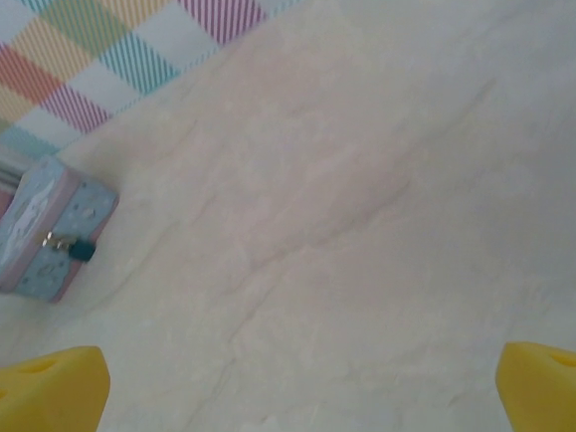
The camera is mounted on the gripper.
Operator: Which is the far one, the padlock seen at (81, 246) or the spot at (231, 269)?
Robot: That would be the padlock seen at (81, 246).
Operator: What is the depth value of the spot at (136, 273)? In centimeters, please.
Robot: I'd estimate 45.2 cm.
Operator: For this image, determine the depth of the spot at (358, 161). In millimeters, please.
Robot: Its depth is about 332 mm.
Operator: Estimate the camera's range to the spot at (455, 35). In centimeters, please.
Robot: Maybe 32.6 cm.
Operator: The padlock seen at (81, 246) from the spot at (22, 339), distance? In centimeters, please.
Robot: approx 16.7 cm
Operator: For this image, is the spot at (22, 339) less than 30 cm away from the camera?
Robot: No.
